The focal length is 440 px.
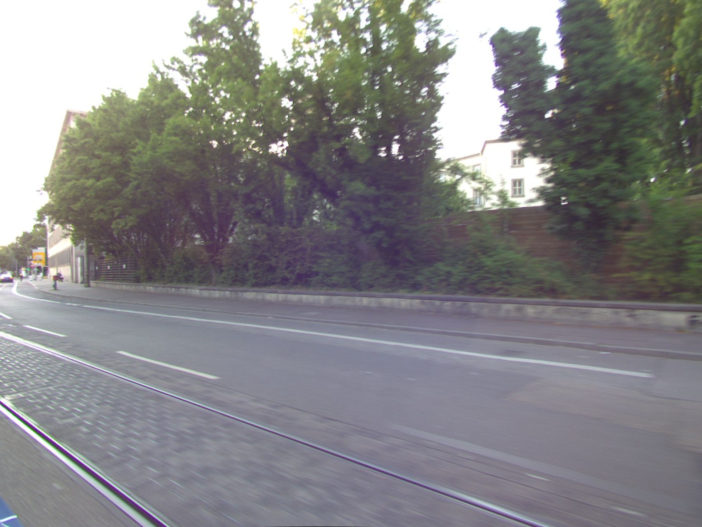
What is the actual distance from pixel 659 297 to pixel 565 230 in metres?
2.75

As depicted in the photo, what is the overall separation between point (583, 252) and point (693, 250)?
2.18m

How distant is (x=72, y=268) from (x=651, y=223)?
56804mm

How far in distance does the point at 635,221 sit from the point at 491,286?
3.69 m

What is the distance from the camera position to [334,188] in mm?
13762

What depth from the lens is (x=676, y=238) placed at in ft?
32.3

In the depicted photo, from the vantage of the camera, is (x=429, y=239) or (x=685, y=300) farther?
(x=429, y=239)

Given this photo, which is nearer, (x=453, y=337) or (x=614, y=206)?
(x=453, y=337)

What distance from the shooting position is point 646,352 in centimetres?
794

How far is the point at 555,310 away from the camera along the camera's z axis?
10.8 meters

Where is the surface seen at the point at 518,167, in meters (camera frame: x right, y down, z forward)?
(23.23, -12.92, 62.73)

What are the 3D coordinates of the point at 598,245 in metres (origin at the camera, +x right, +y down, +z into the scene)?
(6.24, -0.44, 11.58)

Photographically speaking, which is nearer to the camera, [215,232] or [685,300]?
[685,300]

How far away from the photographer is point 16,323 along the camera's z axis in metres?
13.0

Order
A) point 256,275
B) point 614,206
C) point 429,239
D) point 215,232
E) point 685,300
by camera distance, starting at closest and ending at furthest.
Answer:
1. point 685,300
2. point 614,206
3. point 429,239
4. point 256,275
5. point 215,232

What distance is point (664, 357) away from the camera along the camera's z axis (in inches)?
303

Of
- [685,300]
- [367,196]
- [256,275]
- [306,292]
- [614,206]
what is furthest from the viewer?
[256,275]

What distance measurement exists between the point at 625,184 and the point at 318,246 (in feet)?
33.1

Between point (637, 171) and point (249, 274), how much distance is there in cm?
1457

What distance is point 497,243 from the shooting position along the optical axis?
12366 mm

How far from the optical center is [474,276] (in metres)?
12.8

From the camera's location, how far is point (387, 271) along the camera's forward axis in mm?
15211

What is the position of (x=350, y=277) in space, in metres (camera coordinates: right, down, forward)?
(-0.05, 0.49, 16.28)
